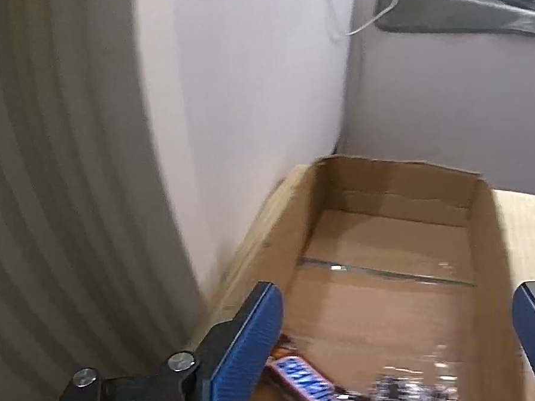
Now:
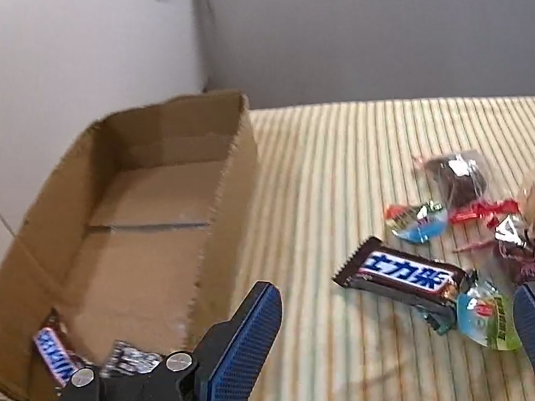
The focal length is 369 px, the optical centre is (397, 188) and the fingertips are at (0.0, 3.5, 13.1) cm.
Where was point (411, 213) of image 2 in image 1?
out of view
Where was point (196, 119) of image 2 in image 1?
[424, 184]
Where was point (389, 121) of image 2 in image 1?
out of view
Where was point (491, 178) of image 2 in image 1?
out of view
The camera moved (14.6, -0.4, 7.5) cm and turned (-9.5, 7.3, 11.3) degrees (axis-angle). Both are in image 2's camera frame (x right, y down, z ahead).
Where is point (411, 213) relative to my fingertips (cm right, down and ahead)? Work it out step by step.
Same point in image 1: out of view, so can't triangulate
Depth ≈ 24.1 cm
Right of the camera = (x - centre x) × depth / focal length = (411 - 397) × 24.1 / 369 = 0.9 cm
Down from the camera = (y - centre y) × depth / focal length = (213 - 188) × 24.1 / 369 = 1.6 cm
From the fingertips = (right, down, depth) - fingertips = (0.9, 1.6, 24.1) - (0.0, 3.5, 13.1) = (0.9, -1.9, 11.0) cm
Between the fingers? no
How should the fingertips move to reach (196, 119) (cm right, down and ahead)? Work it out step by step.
Same point in image 1: (424, 184)
Lens distortion: too large to triangulate
Depth ≈ 27.0 cm
Right of the camera ≈ -16.6 cm
Down from the camera ≈ -5.7 cm
From the fingertips = (right, down, depth) - fingertips = (-16.6, -5.7, 27.0) - (0.0, 3.5, 13.1) = (-16.6, -9.2, 13.9) cm
Between the fingers? no
